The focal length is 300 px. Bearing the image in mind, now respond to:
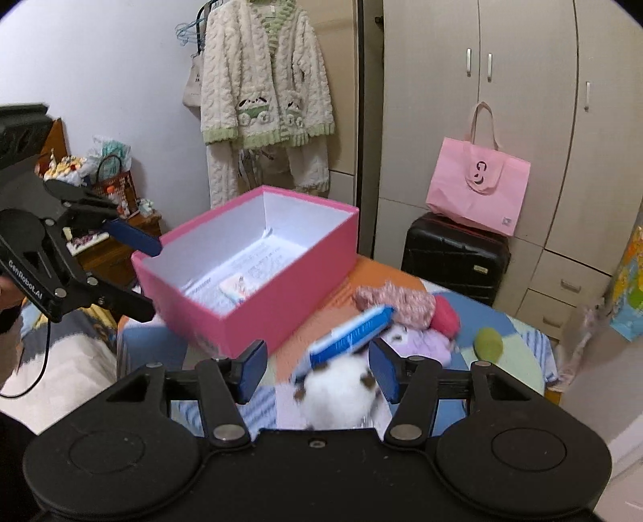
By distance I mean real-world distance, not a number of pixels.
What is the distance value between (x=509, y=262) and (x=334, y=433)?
1092 millimetres

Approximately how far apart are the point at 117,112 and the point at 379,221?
1.36 metres

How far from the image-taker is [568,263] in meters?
0.83

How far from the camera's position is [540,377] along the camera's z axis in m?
0.32

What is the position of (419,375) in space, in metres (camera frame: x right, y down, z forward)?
(0.032, 0.030, 0.086)

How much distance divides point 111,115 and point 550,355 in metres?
1.78

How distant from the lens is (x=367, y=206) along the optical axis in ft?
4.44

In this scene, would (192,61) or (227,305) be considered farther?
(192,61)

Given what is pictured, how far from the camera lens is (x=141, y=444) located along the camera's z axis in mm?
46

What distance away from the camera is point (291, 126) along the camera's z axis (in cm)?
108.6

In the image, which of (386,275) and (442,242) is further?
(442,242)

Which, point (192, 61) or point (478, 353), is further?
point (192, 61)

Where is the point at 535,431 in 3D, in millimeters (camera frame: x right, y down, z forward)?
(47, 33, 45)

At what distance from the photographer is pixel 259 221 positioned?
0.57 m

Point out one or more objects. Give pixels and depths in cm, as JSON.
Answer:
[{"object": "white plush", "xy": [338, 395], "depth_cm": 25.3}, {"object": "green ball", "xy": [488, 343], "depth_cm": 33.6}, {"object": "blue-and-white tissue pack", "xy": [350, 335], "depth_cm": 31.1}, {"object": "open pink box", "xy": [257, 317], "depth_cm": 31.2}, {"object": "pink tote bag", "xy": [478, 188], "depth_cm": 83.0}, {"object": "black suitcase", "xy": [454, 256], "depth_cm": 89.0}]

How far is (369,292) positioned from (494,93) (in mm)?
879

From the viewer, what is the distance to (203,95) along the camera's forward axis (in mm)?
848

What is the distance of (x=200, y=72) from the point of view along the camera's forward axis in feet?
3.69
